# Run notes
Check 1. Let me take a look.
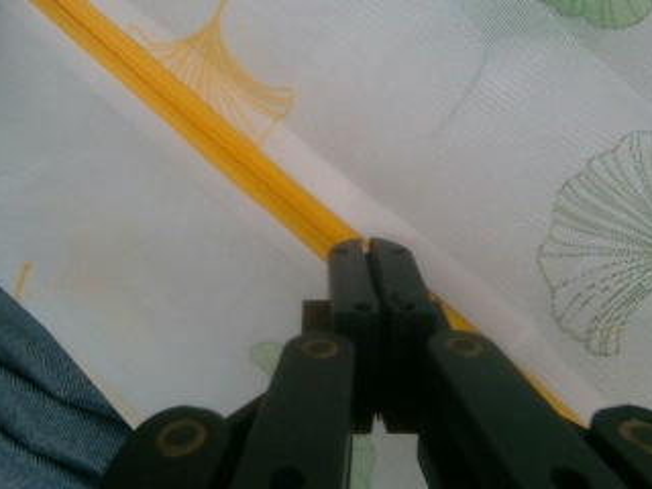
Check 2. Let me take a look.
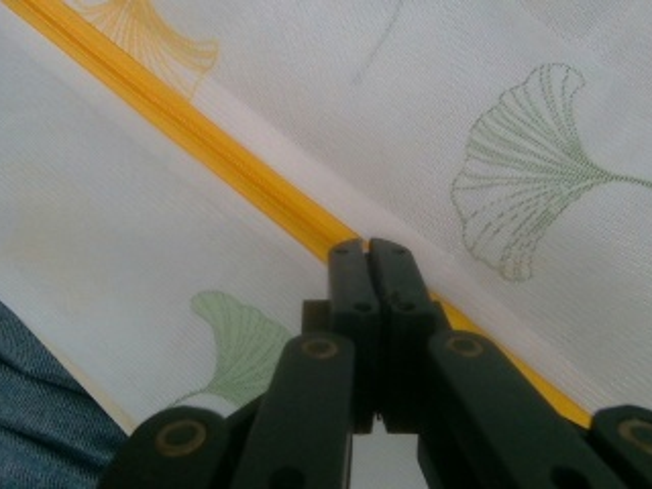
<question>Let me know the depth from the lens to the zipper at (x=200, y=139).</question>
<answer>approx. 5.1 in</answer>
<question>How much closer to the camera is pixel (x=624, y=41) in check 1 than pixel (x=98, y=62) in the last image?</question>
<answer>1.0 in</answer>
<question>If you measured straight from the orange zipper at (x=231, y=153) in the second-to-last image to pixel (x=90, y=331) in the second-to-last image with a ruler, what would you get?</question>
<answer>approx. 2.9 in</answer>
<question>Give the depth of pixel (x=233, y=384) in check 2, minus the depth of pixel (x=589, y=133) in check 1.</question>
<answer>0.8 in</answer>
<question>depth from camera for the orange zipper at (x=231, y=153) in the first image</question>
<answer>approx. 5.0 in</answer>
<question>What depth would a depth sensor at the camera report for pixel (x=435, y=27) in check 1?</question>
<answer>approx. 4.5 in</answer>
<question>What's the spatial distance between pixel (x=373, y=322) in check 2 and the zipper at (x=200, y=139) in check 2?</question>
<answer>approx. 3.3 in</answer>
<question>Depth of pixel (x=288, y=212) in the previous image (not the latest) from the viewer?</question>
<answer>approx. 4.3 in</answer>
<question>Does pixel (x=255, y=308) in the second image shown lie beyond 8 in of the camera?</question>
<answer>nope</answer>
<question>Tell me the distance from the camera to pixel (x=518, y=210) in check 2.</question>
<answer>approx. 4.5 in</answer>
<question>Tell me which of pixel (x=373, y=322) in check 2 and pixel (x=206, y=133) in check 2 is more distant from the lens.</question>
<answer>pixel (x=206, y=133) in check 2</answer>
